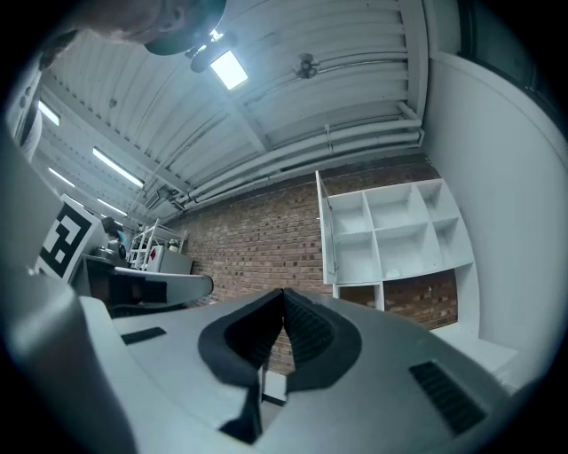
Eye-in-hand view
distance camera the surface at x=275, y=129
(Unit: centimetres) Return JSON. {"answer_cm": 137.4}
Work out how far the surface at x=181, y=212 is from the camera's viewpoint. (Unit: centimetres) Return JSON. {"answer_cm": 253.3}
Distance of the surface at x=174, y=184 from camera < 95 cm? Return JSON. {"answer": false}
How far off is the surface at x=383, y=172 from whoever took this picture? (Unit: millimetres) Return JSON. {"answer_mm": 1151}
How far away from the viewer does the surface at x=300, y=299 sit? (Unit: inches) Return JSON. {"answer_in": 3.6}
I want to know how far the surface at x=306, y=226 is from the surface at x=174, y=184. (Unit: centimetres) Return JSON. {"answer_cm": 245.6}
